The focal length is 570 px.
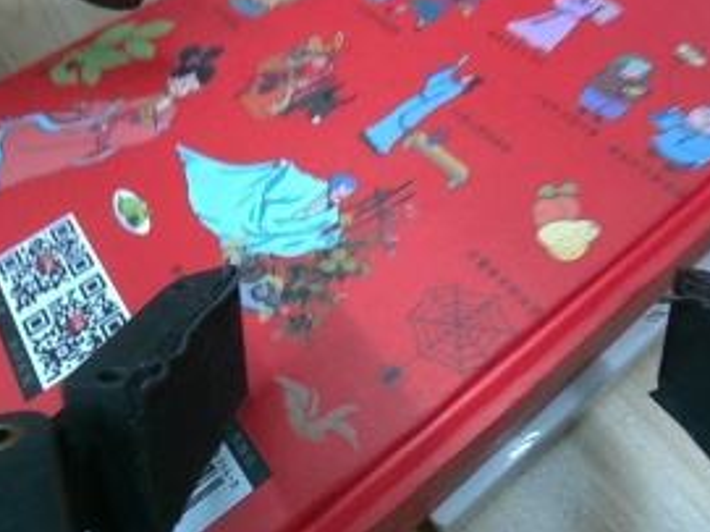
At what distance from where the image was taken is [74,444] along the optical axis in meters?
0.06

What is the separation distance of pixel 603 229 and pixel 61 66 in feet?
0.54

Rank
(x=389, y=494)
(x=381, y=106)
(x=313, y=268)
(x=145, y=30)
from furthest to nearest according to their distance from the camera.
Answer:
(x=145, y=30) → (x=381, y=106) → (x=313, y=268) → (x=389, y=494)

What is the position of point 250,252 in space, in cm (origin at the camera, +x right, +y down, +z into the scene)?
(-2.2, -0.3, 12.5)

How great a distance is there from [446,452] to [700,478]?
63mm

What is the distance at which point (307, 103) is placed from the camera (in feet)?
0.48

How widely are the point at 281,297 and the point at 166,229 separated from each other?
3.6cm

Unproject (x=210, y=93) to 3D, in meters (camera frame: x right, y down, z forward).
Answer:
(-0.039, -0.047, 0.158)

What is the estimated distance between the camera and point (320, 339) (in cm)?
11.0

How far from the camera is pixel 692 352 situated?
0.258 ft

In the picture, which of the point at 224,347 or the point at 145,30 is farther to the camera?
the point at 145,30

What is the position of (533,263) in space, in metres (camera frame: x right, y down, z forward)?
(0.035, -0.001, 0.109)

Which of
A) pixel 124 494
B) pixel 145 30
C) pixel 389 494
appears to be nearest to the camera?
pixel 124 494

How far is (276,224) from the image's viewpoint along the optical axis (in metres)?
0.13

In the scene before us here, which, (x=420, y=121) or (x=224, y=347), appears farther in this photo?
(x=420, y=121)

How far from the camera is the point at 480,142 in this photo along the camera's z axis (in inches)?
5.04

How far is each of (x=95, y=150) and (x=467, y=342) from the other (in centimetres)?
11.2

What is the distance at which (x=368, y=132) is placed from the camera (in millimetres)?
137

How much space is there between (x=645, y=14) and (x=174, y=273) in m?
0.13

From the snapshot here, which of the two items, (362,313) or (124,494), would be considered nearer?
(124,494)

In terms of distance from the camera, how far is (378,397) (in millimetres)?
102

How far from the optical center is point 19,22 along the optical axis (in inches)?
10.00

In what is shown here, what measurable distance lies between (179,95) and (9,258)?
0.06m
